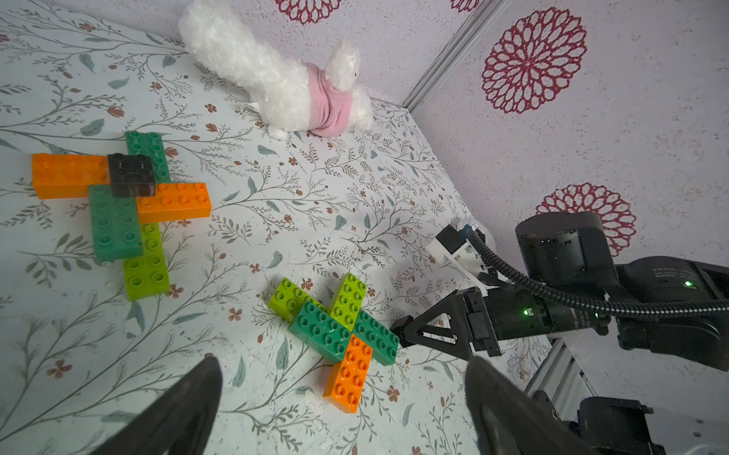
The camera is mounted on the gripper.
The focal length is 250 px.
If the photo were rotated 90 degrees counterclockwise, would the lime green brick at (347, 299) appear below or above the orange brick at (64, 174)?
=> Above.
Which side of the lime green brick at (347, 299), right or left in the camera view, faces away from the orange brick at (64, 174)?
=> Right.
